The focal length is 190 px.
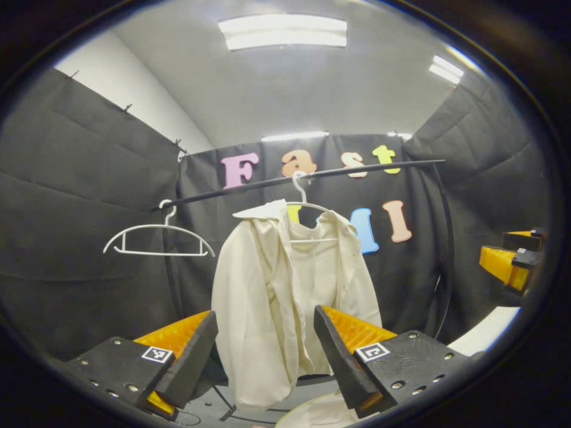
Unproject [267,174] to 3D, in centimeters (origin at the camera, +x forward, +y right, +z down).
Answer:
(127.5, -12.1, -30.9)

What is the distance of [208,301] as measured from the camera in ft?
2.88

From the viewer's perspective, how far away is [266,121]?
290.2 centimetres

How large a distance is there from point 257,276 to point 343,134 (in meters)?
1.35

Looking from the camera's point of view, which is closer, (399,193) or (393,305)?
(393,305)

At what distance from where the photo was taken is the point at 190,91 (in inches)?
82.89

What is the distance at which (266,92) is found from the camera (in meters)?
2.23

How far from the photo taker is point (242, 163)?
4.439ft

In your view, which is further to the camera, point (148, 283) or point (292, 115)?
point (292, 115)

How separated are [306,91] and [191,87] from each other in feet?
5.73

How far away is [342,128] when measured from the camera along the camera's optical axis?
9.058ft

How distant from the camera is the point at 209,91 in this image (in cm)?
215.6

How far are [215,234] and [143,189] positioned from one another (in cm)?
57.6

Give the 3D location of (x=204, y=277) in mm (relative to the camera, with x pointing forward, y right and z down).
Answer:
(930, -443, 402)

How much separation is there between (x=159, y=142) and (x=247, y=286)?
1511mm

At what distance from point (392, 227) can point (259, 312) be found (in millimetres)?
1024

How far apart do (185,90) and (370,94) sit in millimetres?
2713

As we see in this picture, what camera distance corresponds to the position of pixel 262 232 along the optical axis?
348 millimetres

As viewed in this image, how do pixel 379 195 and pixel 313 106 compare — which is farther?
pixel 313 106

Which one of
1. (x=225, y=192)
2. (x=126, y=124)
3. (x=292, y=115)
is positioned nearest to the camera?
(x=225, y=192)

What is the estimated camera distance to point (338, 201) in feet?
3.65

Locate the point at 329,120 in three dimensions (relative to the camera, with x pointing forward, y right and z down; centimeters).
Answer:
(264.6, 75.2, -168.8)

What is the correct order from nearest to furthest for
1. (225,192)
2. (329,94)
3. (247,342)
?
(247,342) → (225,192) → (329,94)
